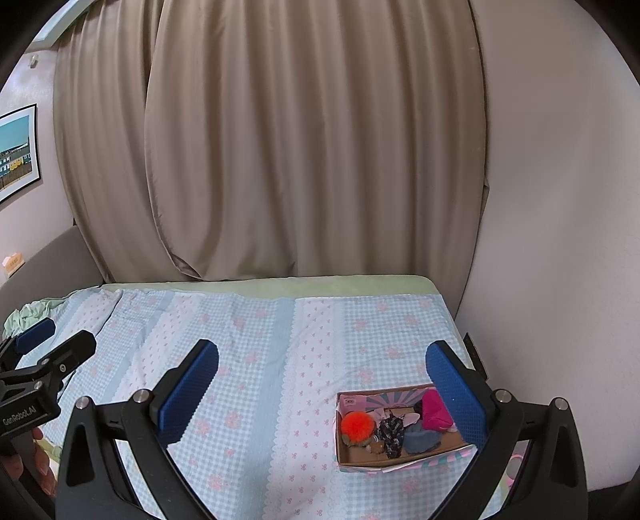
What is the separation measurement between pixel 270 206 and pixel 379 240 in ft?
1.504

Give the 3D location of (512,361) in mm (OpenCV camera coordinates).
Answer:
(617, 286, 566)

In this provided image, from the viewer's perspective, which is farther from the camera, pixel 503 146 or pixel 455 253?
pixel 455 253

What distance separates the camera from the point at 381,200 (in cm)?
89.7

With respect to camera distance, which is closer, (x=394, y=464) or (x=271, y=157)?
(x=394, y=464)

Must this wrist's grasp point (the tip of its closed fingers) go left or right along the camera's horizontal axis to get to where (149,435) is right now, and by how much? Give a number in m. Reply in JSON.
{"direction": "left", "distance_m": 0.051}

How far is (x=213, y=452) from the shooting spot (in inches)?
17.16

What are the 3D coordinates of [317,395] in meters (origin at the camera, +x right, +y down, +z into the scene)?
(-0.005, 0.319, 0.581)

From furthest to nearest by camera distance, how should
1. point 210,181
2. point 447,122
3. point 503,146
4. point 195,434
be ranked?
point 210,181 > point 447,122 > point 503,146 > point 195,434

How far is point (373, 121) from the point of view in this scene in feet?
2.419

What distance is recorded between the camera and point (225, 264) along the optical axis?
102.0 centimetres

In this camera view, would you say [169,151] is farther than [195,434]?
Yes

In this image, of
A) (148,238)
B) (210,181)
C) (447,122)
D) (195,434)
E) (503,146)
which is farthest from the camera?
(148,238)

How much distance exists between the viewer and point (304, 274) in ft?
3.534

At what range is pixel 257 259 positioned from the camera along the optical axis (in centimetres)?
101.6

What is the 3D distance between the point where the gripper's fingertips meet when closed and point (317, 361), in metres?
0.585

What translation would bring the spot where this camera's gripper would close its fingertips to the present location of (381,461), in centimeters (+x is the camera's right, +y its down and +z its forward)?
(11.3, 31.0, 20.8)

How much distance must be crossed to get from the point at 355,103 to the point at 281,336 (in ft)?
2.676

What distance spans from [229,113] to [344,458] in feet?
3.473

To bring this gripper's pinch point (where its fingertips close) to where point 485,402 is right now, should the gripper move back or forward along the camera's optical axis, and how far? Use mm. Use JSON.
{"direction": "back", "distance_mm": 68}

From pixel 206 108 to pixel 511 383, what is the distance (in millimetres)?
1380

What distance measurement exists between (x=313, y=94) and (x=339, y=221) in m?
0.498

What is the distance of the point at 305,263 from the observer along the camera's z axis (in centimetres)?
105.1

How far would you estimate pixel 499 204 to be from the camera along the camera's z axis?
661 millimetres

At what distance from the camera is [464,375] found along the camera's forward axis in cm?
7.8

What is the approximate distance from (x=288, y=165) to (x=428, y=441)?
3.055ft

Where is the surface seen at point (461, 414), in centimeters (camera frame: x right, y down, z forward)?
(5.5, 5.5, 7.2)
